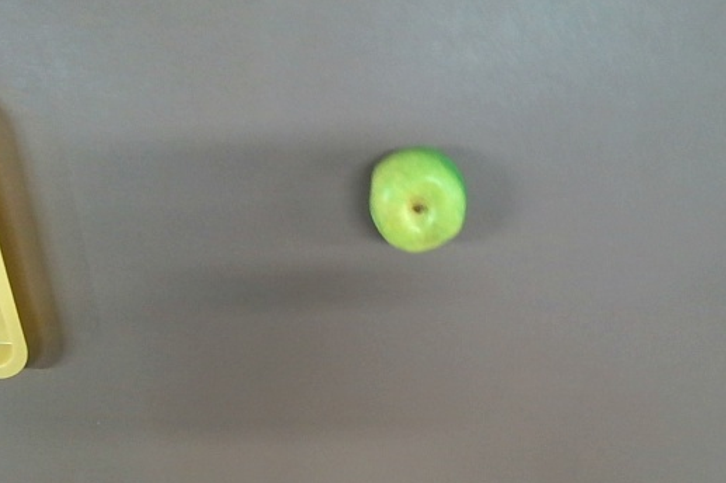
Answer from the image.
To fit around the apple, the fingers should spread 7.1 centimetres.
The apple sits 39.6 centimetres from the camera.
